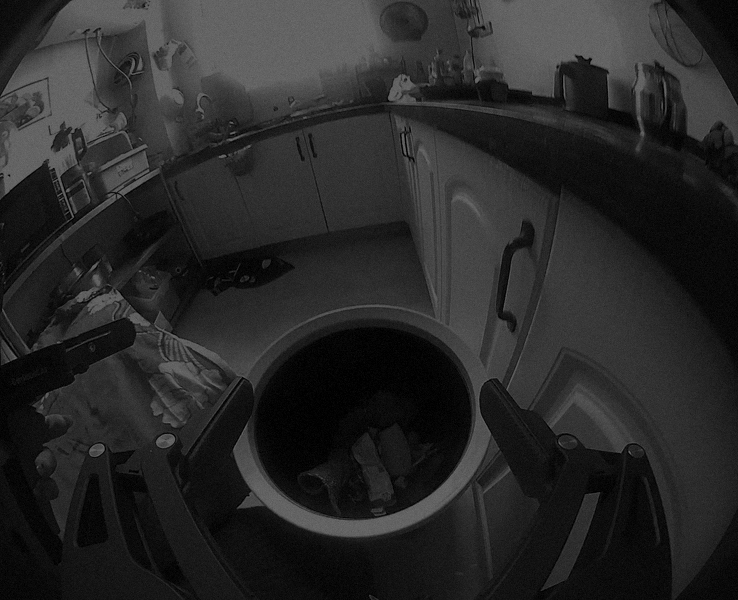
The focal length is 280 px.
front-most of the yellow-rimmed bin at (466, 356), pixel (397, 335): the yellow-rimmed bin at (466, 356)
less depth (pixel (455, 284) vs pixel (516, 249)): pixel (516, 249)
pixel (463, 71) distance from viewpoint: 1.025 meters
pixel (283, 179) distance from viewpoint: 1.283 meters
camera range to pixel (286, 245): 1.554 meters
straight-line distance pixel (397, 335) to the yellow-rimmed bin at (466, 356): 0.097 meters
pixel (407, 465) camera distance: 0.366 meters
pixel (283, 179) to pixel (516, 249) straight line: 1.327 meters
